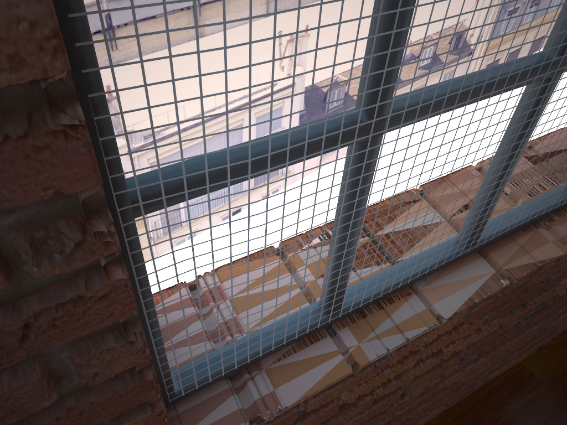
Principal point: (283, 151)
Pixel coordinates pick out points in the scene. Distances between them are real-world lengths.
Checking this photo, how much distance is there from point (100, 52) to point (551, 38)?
156 inches

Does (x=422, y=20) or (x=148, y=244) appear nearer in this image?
(x=148, y=244)

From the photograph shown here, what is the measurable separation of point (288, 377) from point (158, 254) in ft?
18.5

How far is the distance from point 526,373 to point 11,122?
64.7 inches

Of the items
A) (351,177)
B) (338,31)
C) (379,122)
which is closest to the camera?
(338,31)

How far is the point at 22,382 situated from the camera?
37 centimetres

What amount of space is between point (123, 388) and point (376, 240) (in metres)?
0.59

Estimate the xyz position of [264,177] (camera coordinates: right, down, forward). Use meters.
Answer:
(-0.25, 0.35, 6.59)

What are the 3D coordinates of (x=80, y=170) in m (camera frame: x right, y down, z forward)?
(-0.11, 0.01, 0.27)

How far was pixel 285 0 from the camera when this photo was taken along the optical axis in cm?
504

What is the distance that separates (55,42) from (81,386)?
34 cm

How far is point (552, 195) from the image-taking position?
1.02m

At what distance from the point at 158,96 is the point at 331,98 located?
2.65 metres

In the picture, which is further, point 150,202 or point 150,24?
point 150,24

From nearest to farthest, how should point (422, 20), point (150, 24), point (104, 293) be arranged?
point (104, 293), point (150, 24), point (422, 20)

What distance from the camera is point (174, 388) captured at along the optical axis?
69 centimetres

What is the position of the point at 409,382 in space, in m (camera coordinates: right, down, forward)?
(0.25, 0.46, 0.97)

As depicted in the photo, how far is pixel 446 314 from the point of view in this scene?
825 millimetres

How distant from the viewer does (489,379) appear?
1.43 meters

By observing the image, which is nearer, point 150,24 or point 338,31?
point 338,31

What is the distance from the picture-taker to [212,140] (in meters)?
5.53

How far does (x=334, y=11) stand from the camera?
18.4 ft

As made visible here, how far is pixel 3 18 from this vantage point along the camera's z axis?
0.21 m
